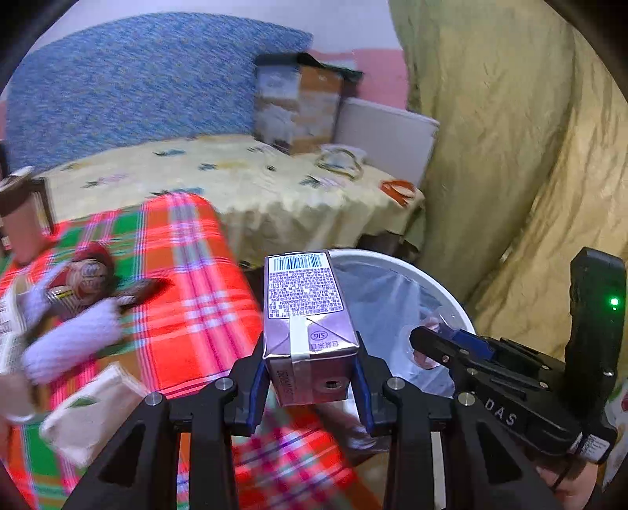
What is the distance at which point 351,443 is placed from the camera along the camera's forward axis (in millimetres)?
172

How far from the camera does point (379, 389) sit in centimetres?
7.6

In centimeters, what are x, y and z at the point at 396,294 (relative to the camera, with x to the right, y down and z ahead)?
(12.3, 2.9, 33.7)

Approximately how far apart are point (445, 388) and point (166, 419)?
288 mm

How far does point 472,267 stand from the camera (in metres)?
0.821

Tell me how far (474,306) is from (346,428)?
1057 millimetres

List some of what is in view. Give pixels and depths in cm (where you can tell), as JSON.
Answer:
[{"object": "purple drink carton", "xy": [304, 314], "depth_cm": 9.8}, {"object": "plaid-covered table", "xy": [196, 314], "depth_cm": 19.9}, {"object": "white foam net sleeve", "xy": [71, 345]}, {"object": "crumpled paper bag", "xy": [90, 412]}, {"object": "white bin", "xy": [397, 266], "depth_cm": 33.2}]

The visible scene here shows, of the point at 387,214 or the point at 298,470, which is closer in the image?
the point at 298,470

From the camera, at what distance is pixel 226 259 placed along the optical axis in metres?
0.272

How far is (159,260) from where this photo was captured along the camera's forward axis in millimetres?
241

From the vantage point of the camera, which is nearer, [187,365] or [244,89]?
[187,365]

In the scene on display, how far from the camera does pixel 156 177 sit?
2.128 feet

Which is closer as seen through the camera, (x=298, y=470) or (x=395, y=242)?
(x=298, y=470)

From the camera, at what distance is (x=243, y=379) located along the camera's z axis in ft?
0.264

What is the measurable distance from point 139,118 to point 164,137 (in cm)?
21.0

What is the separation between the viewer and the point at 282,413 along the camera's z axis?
150 millimetres

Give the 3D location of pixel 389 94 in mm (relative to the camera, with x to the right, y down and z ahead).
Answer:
(412, -947, 960)

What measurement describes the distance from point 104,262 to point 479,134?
1.094m
